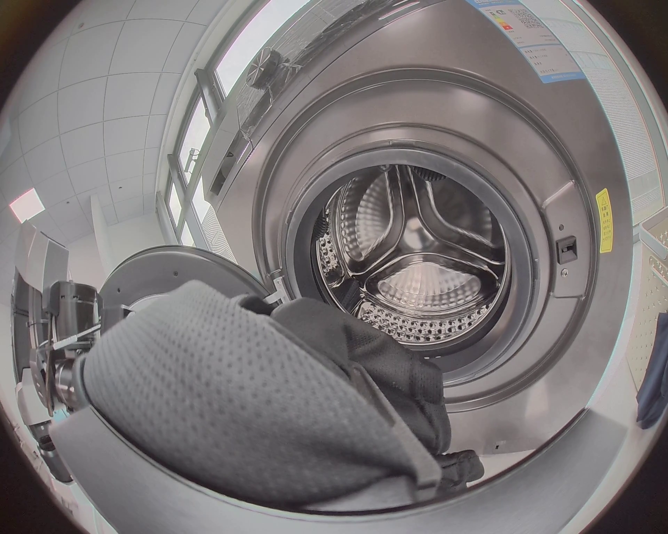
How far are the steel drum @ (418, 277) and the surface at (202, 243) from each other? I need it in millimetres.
2773 millimetres
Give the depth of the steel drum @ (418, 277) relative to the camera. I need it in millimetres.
475 millimetres
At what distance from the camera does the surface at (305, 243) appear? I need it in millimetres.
283 millimetres
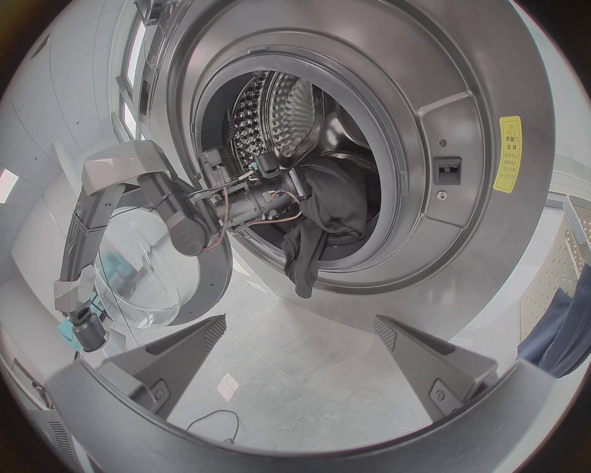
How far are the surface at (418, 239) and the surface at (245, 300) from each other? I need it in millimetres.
759 millimetres
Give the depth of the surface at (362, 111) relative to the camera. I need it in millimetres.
91 millimetres
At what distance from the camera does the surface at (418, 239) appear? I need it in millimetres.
139 millimetres
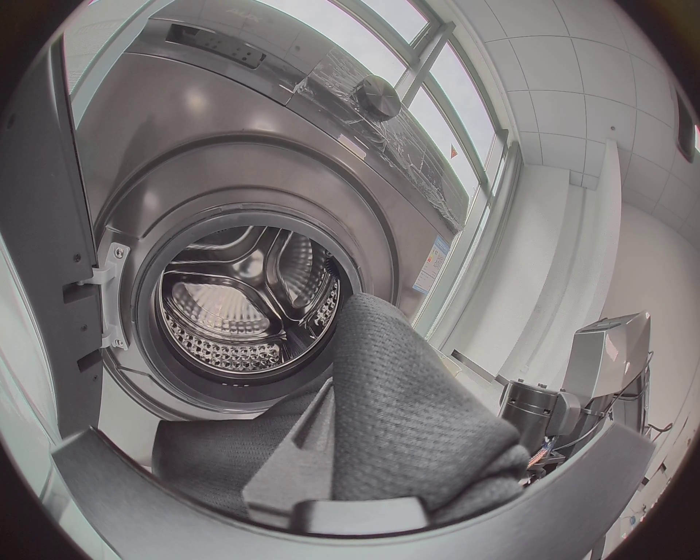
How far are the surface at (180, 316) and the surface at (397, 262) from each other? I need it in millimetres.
537 millimetres
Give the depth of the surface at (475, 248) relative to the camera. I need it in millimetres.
1891 millimetres
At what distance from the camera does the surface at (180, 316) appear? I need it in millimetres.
384 millimetres
